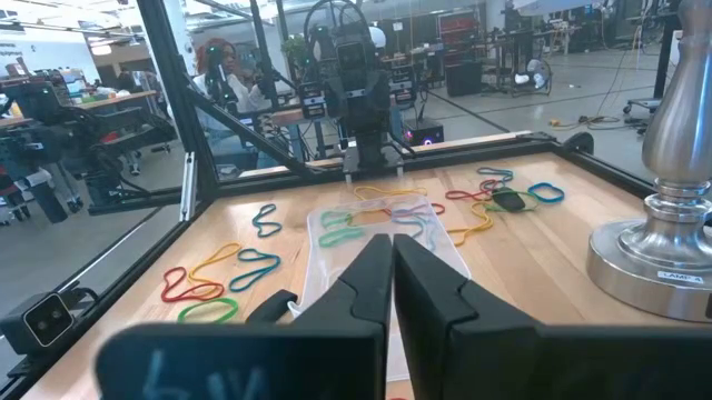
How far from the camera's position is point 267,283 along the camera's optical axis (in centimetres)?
44.5

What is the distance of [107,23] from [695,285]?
14.782 feet

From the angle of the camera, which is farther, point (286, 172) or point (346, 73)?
point (286, 172)

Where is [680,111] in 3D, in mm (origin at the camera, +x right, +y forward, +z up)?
(258, 283, 69)

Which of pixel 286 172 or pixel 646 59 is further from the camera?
pixel 646 59

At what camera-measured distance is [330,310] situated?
6.4 centimetres

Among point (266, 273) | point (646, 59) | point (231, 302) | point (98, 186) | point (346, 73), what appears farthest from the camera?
point (646, 59)

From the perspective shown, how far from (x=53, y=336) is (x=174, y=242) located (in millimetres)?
244

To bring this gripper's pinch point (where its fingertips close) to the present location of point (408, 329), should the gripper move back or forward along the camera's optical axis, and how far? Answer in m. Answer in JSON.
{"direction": "back", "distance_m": 0.019}

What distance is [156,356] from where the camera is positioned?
0.112ft

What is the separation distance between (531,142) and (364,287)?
2.601ft

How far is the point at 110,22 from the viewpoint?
347.1 centimetres

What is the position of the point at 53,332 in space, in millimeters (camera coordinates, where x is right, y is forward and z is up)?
(-316, 377, -141)

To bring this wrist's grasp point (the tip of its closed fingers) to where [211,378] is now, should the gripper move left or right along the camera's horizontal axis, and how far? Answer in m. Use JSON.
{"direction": "left", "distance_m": 0.024}

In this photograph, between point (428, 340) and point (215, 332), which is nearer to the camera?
point (215, 332)

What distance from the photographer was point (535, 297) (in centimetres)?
35.0

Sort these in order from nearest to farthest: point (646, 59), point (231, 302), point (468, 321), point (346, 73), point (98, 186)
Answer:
point (468, 321)
point (231, 302)
point (346, 73)
point (98, 186)
point (646, 59)

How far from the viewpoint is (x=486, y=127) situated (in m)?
3.577

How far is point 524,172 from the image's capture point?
0.658m

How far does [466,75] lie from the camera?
4028 mm

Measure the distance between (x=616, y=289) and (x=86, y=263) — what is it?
3.030m

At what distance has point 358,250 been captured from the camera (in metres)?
0.488

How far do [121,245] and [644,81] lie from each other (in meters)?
5.242

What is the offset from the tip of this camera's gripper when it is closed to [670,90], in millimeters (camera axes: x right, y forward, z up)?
(248, 184, 108)

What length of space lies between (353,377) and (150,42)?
80.7 cm

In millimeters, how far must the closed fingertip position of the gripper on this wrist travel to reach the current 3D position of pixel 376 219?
461

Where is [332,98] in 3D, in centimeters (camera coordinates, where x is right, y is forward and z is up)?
(-3.5, 57.4, 16.0)
